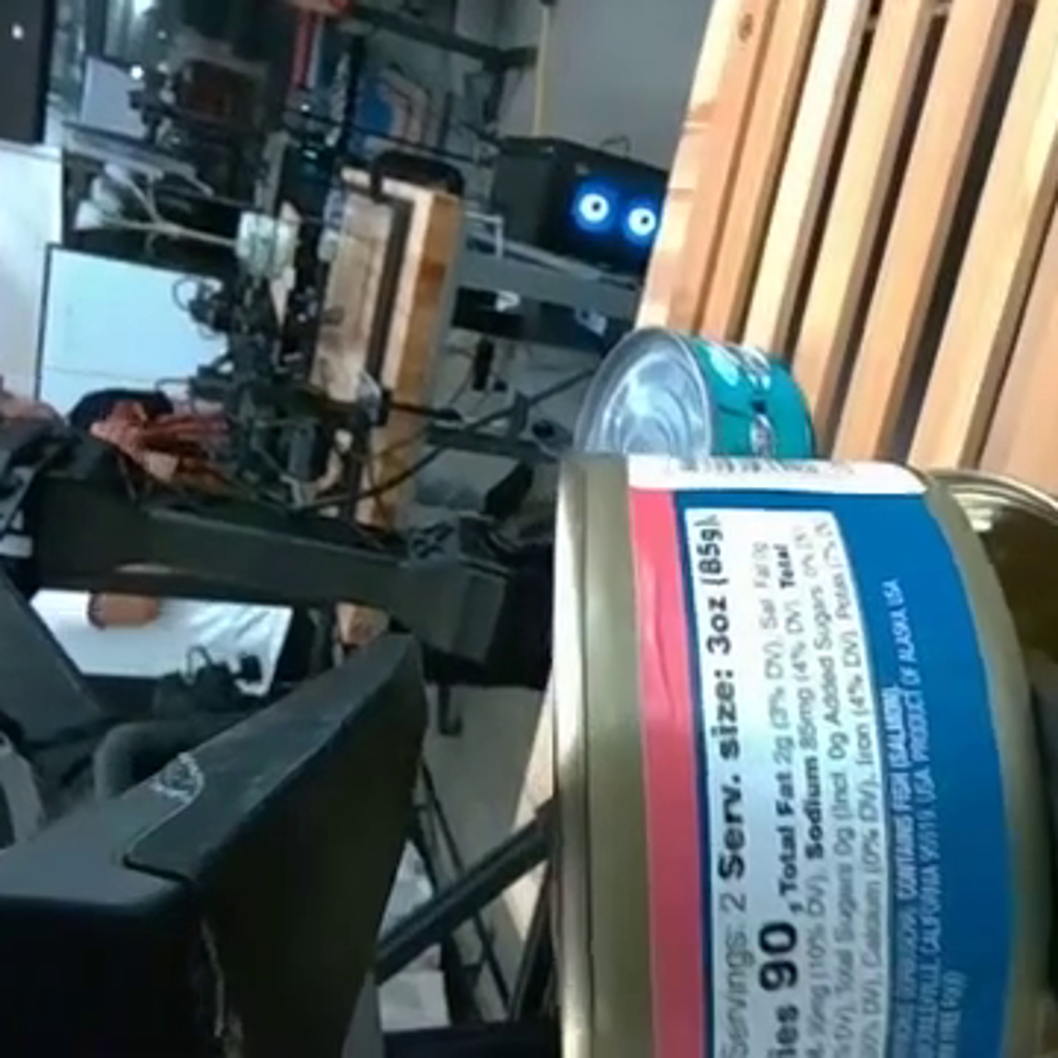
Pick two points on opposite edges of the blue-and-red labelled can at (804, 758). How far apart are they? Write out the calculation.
Actual size ~ 4.4 cm
Edge pixels: (556, 758), (1035, 758)
Size in the image = 1035 - 556 = 479 px
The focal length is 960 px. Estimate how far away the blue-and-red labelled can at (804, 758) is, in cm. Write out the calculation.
Depth = focal length * actual size / size in the image = 960 * 4.4 / 479 = 8.8 cm
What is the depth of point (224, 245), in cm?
403.6
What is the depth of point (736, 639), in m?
0.09
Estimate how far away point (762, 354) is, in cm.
26.7
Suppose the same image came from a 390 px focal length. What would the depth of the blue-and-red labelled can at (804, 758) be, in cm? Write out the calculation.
Depth = focal length * actual size / size in the image = 390 * 4.4 / 479 = 3.6 cm
